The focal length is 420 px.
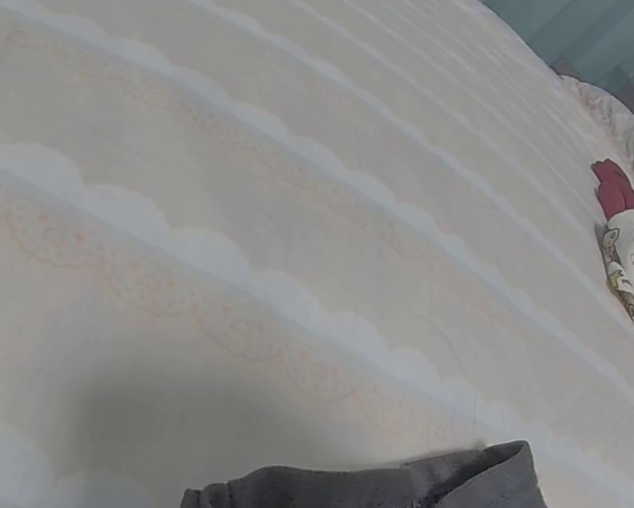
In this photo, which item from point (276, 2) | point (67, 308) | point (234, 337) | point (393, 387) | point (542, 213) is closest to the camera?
point (67, 308)

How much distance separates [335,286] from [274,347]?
3.7 cm

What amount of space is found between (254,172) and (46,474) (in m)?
0.122

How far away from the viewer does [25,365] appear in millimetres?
76

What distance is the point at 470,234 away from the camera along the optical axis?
232 millimetres

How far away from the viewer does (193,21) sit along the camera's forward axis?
19.3 cm

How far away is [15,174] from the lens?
0.098 m

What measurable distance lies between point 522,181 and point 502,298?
0.160m

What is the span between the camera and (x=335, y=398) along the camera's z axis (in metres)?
0.124

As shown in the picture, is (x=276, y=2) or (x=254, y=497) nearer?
(x=254, y=497)

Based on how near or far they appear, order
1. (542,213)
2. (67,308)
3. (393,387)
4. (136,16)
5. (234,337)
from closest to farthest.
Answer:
(67,308) < (234,337) < (393,387) < (136,16) < (542,213)

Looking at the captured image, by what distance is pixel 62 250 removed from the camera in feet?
0.315

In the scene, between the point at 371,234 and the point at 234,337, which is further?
the point at 371,234

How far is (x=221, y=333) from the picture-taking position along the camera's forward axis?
11.2 cm

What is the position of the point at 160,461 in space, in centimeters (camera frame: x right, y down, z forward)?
(-3.5, 4.8, 8.4)

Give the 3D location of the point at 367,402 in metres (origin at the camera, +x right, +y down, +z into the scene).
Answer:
(0.018, 0.047, 0.132)

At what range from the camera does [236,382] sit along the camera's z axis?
10.7 cm

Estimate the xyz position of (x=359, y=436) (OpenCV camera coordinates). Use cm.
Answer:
(1.5, 5.5, 12.3)

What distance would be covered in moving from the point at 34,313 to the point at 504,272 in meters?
0.229

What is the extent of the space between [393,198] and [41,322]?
0.160m

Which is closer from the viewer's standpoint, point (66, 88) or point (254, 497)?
point (254, 497)

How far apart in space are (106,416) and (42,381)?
0.017m

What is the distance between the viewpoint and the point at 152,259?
0.111 metres
